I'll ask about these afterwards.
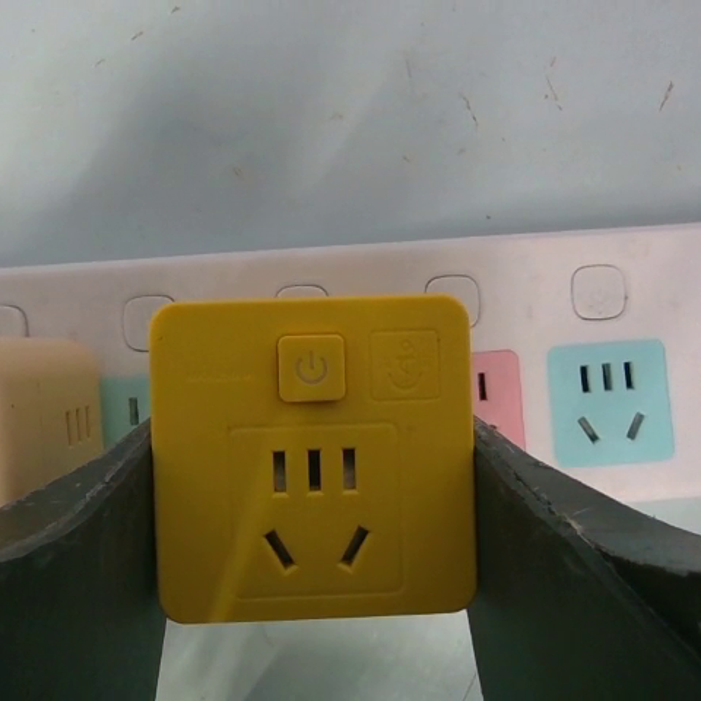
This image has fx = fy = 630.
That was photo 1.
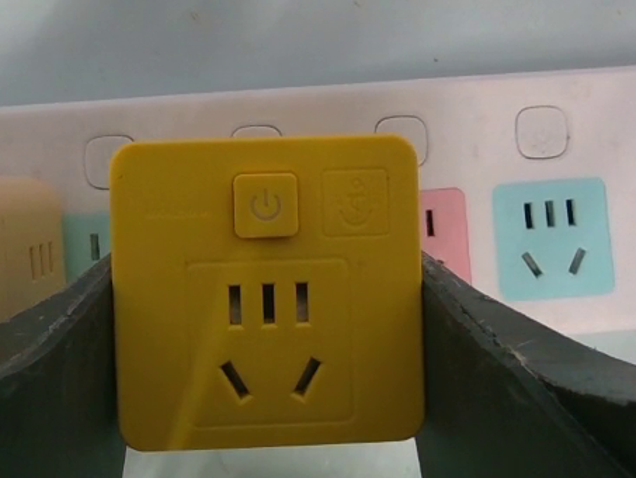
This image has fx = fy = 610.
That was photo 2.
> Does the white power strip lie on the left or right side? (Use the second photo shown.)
right
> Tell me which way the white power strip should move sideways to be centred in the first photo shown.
left
